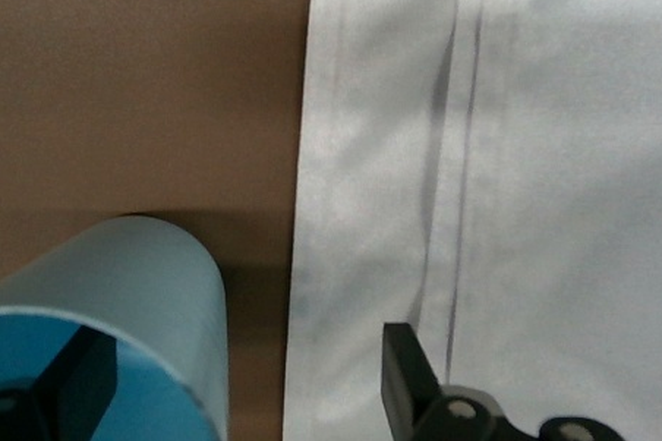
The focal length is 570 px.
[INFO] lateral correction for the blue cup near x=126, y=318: 0.021 m left
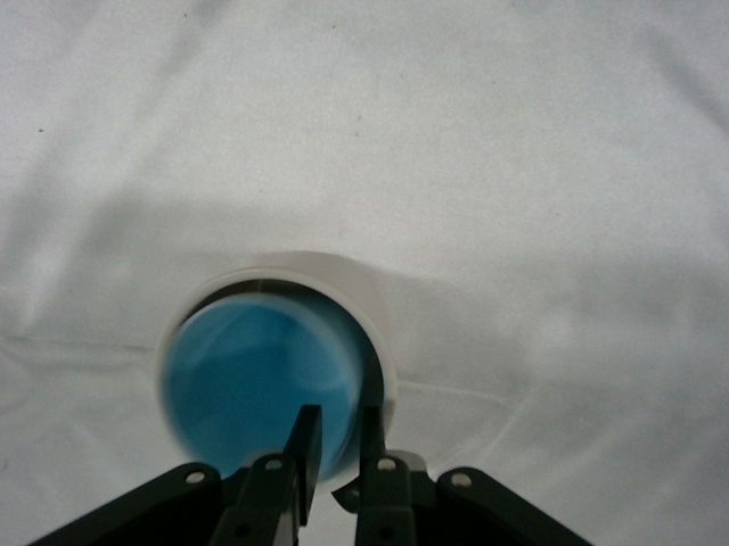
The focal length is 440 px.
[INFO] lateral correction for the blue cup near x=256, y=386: 0.034 m left
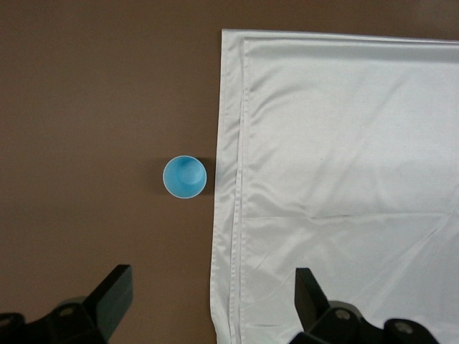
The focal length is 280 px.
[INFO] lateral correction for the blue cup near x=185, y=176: 0.085 m left
